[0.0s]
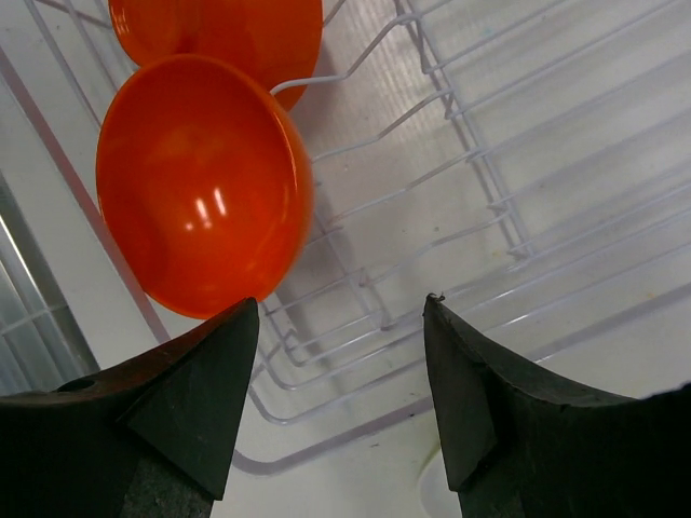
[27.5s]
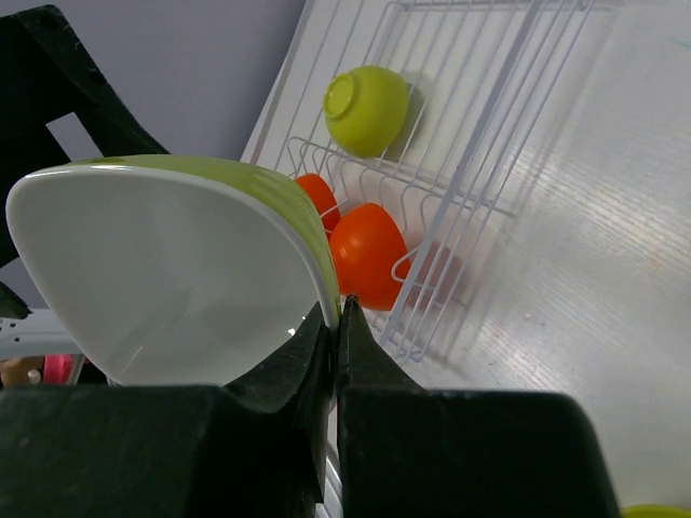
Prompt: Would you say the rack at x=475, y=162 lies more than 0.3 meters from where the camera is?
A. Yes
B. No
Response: A.

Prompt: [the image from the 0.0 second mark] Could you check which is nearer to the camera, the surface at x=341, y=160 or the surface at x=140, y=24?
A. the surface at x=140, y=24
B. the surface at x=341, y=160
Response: A.

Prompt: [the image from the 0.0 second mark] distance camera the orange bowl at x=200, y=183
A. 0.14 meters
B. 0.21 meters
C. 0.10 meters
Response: B.

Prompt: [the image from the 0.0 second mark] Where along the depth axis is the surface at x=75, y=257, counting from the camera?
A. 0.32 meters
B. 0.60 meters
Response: A.

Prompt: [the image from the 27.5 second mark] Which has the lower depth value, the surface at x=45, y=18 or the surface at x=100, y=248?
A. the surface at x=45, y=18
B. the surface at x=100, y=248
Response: B.

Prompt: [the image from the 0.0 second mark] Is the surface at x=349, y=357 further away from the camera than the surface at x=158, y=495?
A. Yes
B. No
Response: A.

